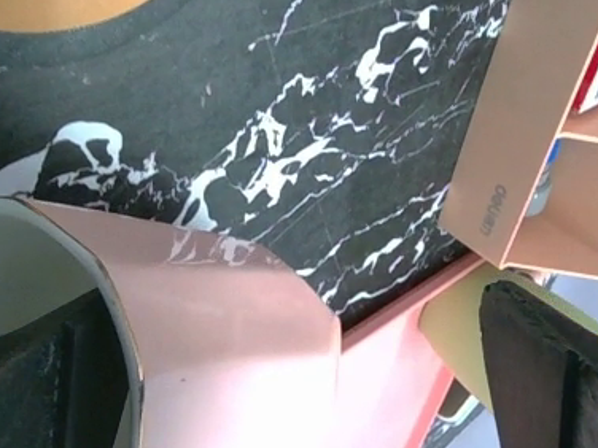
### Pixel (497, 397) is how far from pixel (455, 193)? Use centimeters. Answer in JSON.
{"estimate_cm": 23.1}

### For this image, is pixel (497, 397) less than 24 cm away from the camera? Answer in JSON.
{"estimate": true}

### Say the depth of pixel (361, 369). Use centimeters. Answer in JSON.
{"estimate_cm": 40.7}

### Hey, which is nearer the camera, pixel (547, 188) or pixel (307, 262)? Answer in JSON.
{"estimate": "pixel (307, 262)"}

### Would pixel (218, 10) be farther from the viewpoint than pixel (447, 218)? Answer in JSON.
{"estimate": false}

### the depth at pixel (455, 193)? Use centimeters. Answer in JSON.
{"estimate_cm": 35.2}

